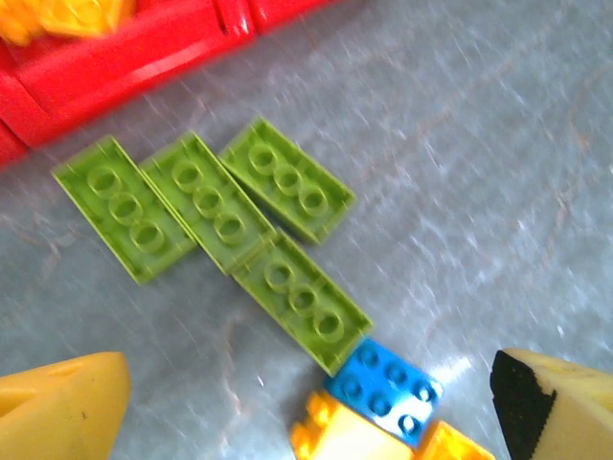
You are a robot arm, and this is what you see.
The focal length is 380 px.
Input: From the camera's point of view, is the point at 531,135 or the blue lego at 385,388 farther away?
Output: The more distant is the point at 531,135.
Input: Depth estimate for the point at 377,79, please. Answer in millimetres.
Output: Maybe 231 mm.
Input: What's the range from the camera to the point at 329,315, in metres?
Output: About 0.177 m from the camera.
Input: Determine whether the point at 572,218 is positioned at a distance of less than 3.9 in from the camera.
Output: nope
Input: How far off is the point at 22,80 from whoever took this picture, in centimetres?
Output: The camera is 15.0 cm from the point at 22,80.
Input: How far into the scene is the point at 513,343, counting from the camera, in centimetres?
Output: 21.1 cm, roughly.
